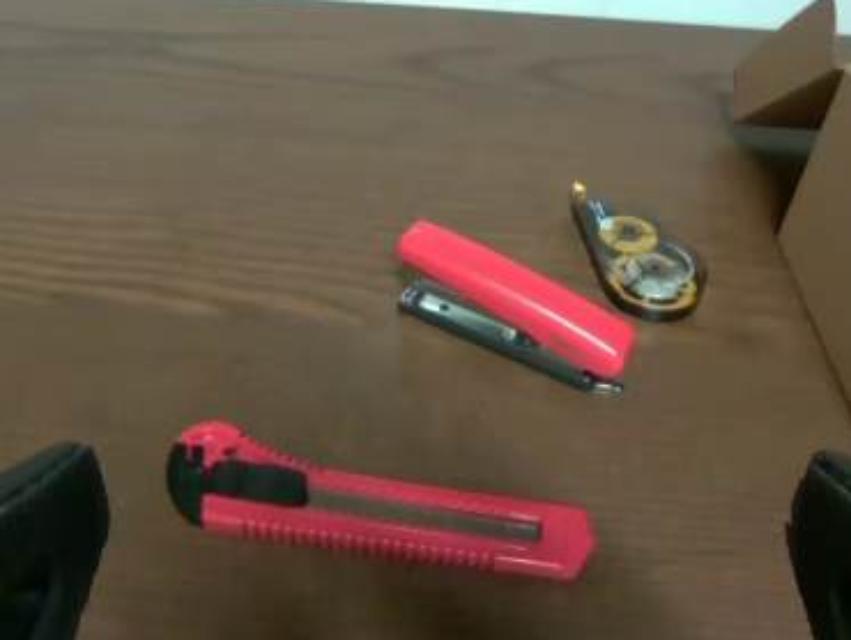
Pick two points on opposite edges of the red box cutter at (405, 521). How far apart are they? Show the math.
Actual size ~ 14.1 cm
Endpoints: (168, 464), (581, 565)
Apparent size = sqrt((581 - 168)**2 + (565 - 464)**2) = 425 px
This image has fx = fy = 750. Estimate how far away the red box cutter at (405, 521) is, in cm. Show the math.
Depth = focal length * actual size / apparent size = 750 * 14.1 / 425 = 24.9 cm
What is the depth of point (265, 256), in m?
0.356
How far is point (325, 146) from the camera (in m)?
0.433
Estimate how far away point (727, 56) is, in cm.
55.6
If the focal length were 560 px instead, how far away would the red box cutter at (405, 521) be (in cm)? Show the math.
Depth = focal length * actual size / apparent size = 560 * 14.1 / 425 = 18.6 cm
